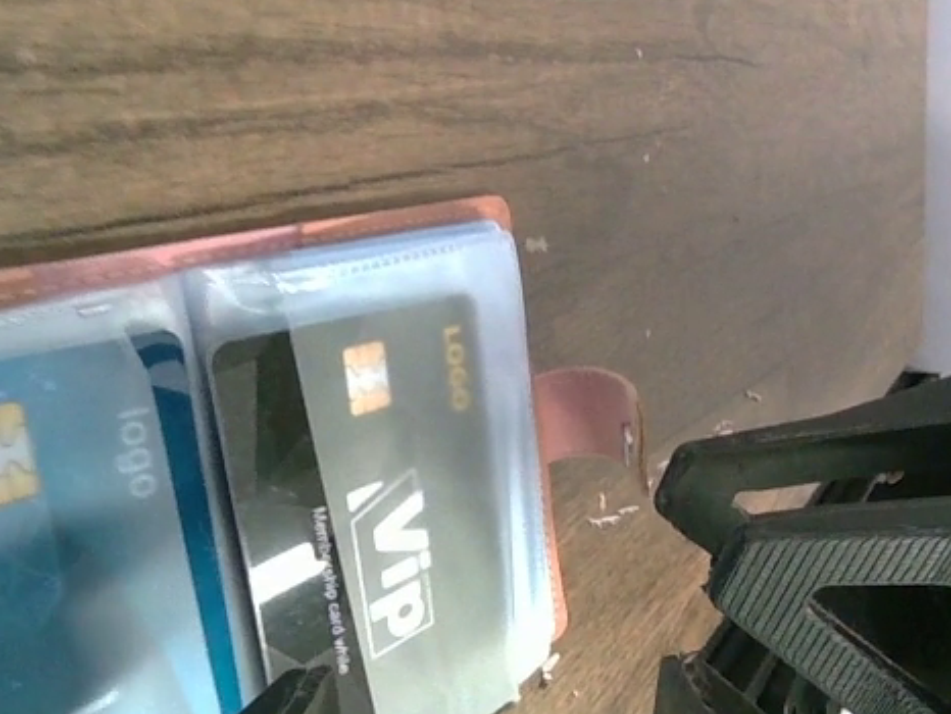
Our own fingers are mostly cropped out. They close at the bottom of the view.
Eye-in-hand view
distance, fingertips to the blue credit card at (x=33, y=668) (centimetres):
5.4
